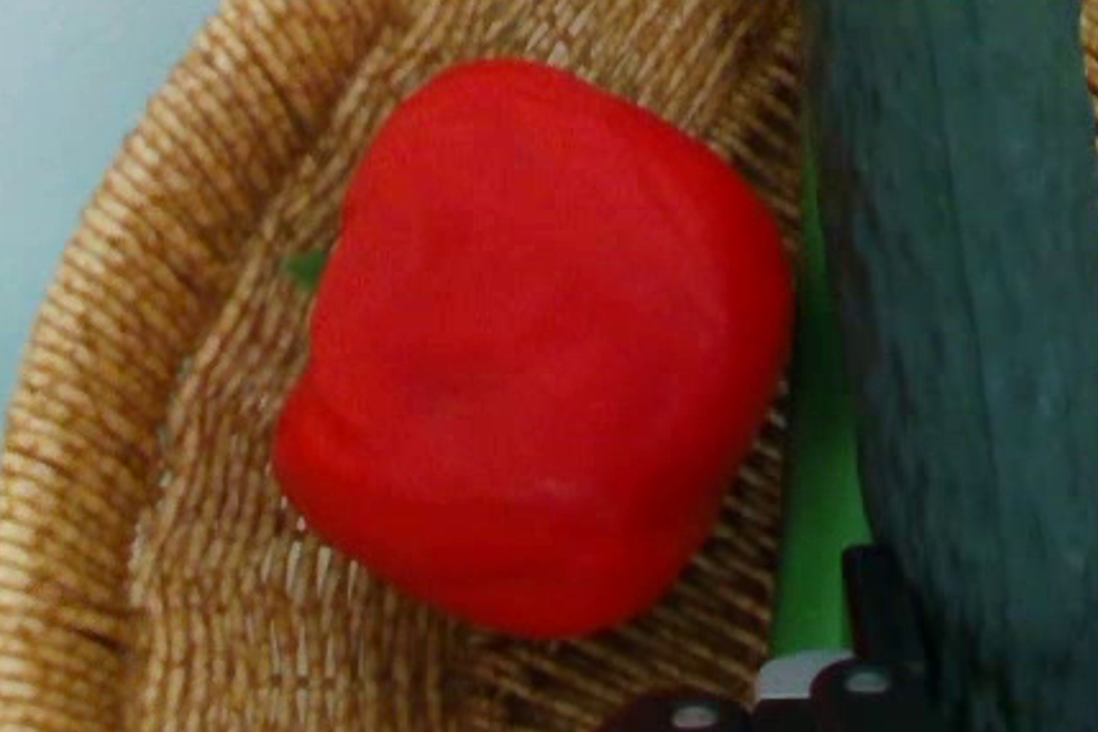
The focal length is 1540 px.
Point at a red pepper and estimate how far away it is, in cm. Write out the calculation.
Pixel: (531, 403)
Edge pixels: (417, 594), (646, 114)
Size in the image = √((646 - 417)² + (594 - 114)²) = 532 px
Actual size ≈ 7.4 cm
Distance = focal length · actual size / size in the image = 1540 · 7.4 / 532 = 21.4 cm
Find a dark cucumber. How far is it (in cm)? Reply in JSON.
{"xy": [950, 116], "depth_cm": 17.6}
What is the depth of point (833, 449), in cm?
22.1
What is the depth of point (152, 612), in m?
0.215
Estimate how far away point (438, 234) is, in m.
0.198
